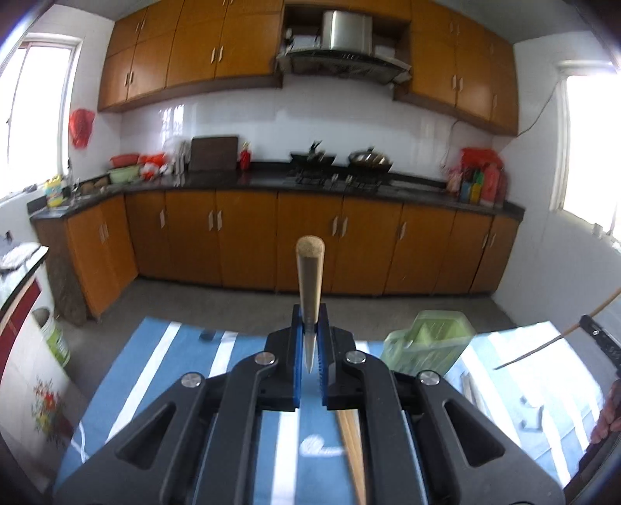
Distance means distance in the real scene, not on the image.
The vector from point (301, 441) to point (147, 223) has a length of 1679 millimeters.
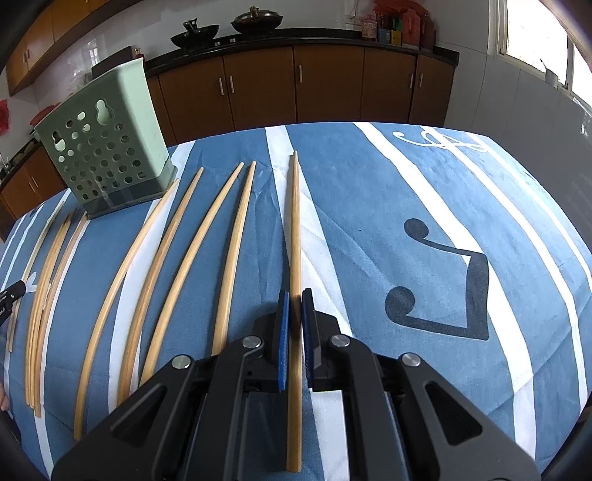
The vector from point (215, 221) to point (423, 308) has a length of 167 millimeters.
